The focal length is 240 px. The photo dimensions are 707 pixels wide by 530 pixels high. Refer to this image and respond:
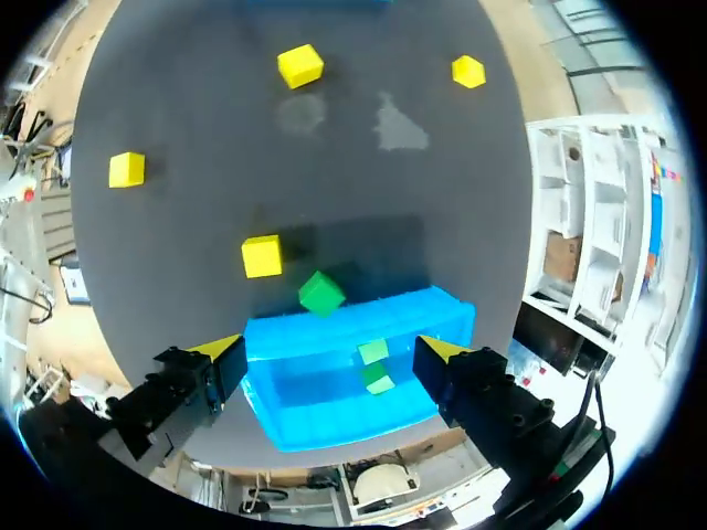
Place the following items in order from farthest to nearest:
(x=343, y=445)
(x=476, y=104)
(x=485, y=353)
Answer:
(x=343, y=445) → (x=476, y=104) → (x=485, y=353)

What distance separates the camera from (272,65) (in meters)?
0.16

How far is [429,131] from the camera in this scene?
207 millimetres

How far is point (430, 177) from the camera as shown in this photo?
0.22 meters

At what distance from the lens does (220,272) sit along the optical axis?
209 millimetres

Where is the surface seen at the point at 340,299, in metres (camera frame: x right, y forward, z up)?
(0.001, 0.204, -0.037)

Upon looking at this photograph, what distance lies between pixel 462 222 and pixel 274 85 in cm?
24.6

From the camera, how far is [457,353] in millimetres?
77

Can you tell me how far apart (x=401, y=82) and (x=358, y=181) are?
12.5cm

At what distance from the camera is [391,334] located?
0.581 feet

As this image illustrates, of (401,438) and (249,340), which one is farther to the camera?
(401,438)

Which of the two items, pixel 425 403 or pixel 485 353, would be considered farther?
pixel 425 403

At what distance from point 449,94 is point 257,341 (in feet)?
1.06

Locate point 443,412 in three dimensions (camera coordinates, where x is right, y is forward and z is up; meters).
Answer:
(0.040, 0.068, -0.059)

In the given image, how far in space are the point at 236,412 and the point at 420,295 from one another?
0.30 metres

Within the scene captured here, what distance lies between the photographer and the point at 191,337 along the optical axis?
0.725 feet

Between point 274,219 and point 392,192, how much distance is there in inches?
4.53

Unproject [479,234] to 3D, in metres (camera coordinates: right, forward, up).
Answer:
(0.172, 0.249, 0.028)

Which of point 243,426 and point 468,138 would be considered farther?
point 243,426

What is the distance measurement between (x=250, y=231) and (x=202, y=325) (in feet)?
0.40

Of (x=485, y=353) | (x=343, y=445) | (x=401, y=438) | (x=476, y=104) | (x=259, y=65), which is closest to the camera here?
(x=485, y=353)

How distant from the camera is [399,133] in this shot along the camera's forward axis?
0.20 m

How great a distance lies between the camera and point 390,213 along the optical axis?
0.732 ft
